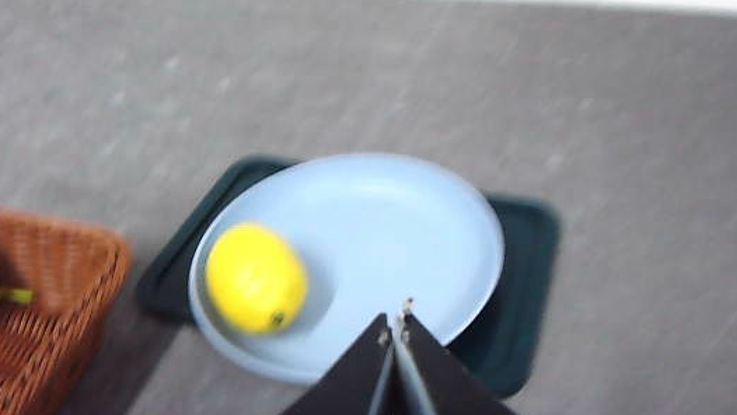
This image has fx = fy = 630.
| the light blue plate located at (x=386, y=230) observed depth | 45 centimeters. |
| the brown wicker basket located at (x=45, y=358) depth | 33 centimeters. |
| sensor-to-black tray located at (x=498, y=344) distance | 38 centimeters. |
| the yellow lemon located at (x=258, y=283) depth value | 36 centimeters. |
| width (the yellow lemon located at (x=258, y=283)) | 5 centimeters. |
